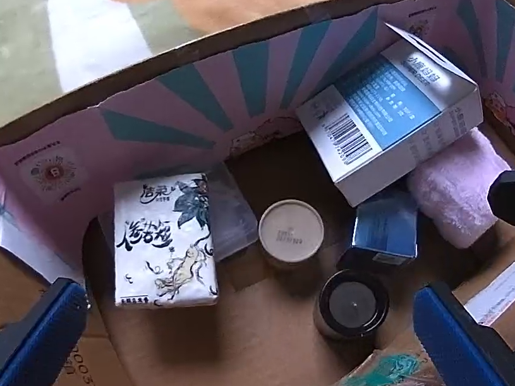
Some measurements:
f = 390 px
The horizontal direction the beige round jar at pixel [291, 230] must move in the image to reach the small dark blue box at pixel [383, 229] is right.
Left/right direction to push the pink fluffy cloth at pixel [460, 191] to the beige round jar at pixel [291, 230]: left.
For the small dark blue box at pixel [383, 229] versus the black round jar at pixel [351, 312] in the camera frame, the vertical direction is up.
In the frame, the blue-and-white carton at pixel [390, 119] relative to the beige round jar at pixel [291, 230] is on the right.
For the blue-and-white carton at pixel [390, 119] versus the pink fluffy cloth at pixel [460, 191] in the camera frame, the vertical direction is up.
The displacement taking the beige round jar at pixel [291, 230] to the black round jar at pixel [351, 312], expressed in the camera's left/right, up/down and forward/back, is 3.2 cm to the right, 4.5 cm down and 1.3 cm back.
